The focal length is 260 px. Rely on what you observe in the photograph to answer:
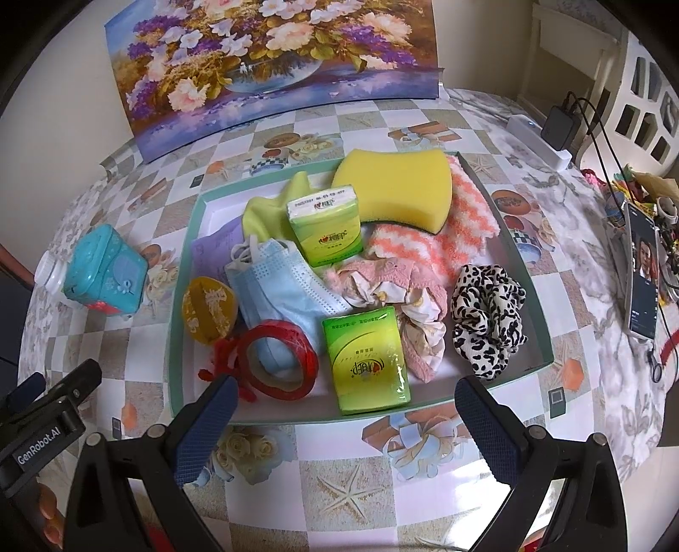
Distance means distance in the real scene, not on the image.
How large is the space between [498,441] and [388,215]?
172 millimetres

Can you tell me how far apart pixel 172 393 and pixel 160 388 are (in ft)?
0.15

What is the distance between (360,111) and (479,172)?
0.21 meters

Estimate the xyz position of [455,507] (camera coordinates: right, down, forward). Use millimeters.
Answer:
(83, 155, 134)

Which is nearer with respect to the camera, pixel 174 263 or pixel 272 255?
pixel 272 255

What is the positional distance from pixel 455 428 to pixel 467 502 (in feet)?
0.21

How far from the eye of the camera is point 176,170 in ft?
1.09

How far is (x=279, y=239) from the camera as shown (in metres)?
0.19

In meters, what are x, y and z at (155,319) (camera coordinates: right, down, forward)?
(-0.202, 0.022, 0.225)

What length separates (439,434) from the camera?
16.1cm

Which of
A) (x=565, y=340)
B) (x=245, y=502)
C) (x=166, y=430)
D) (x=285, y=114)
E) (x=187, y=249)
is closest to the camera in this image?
(x=166, y=430)

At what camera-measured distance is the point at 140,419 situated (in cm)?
18.2

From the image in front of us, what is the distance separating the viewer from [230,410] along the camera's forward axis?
0.09 metres

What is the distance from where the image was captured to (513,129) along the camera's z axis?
288 millimetres

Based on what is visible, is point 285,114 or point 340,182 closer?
point 340,182

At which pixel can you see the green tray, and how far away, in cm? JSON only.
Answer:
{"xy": [535, 308], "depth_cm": 16.4}

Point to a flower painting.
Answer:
(271, 63)

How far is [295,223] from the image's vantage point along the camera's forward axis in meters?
0.16

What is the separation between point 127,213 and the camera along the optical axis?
31.5 cm
